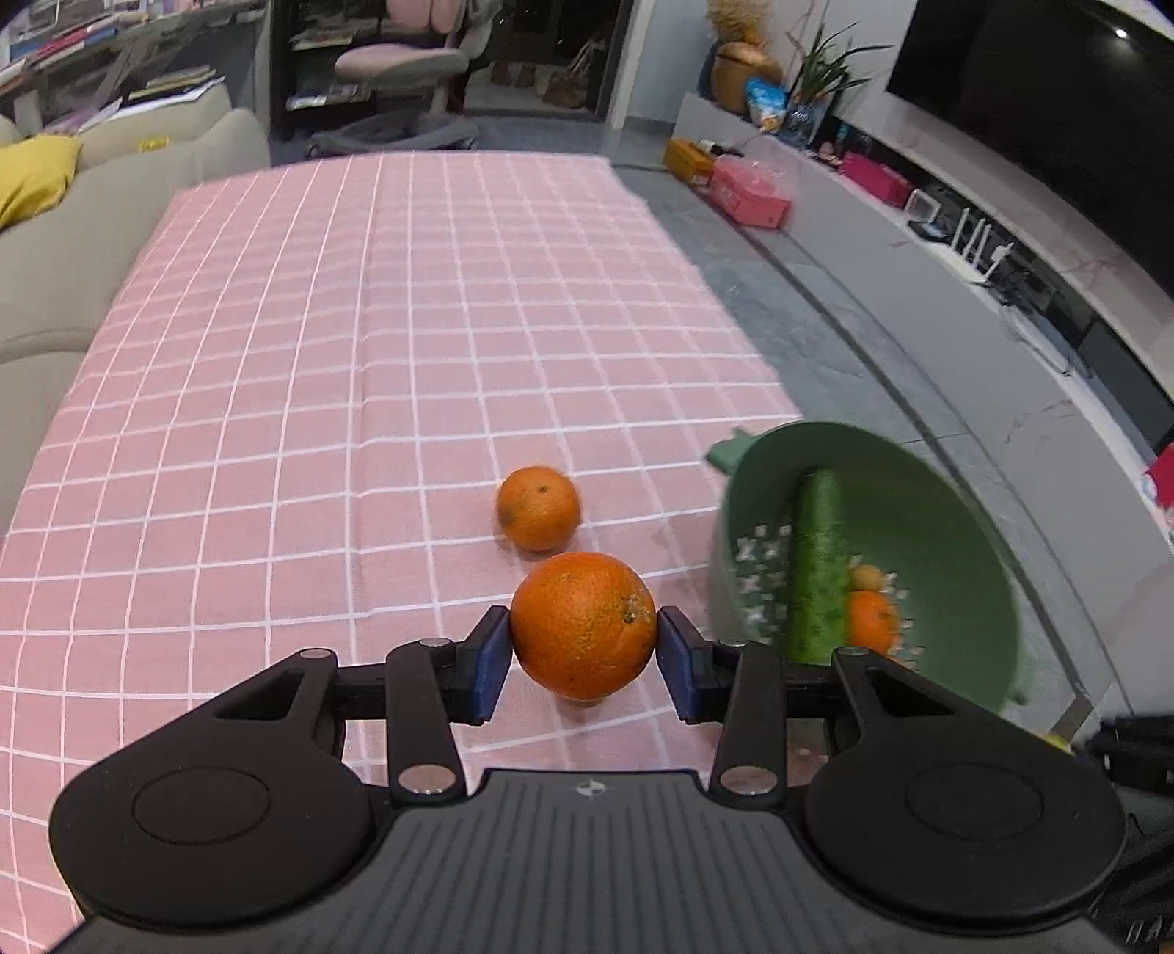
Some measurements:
Question: I want to know how far the green bowl at pixel (907, 525) is from the orange at pixel (580, 614). Answer in centimeters. Just the number.
Answer: 27.5

Question: need width of the orange at pixel (580, 614)
Answer in centimeters. Just the number.
Answer: 3.7

Question: Of the two, the green bowl and the orange at pixel (580, 614), which one is farther back?
Answer: green bowl

